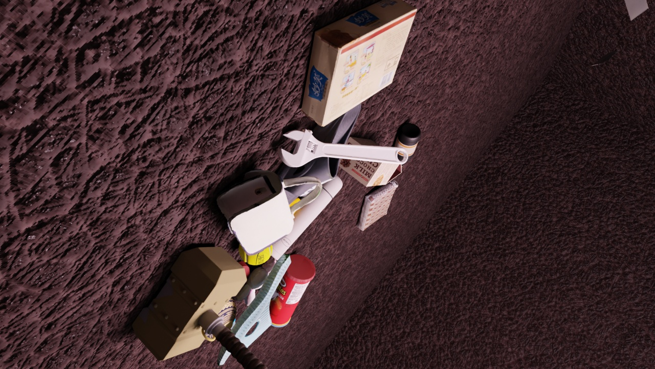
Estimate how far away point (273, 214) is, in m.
0.776
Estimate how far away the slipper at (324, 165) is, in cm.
89.7
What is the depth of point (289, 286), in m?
1.216
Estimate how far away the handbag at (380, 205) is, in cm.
152.9
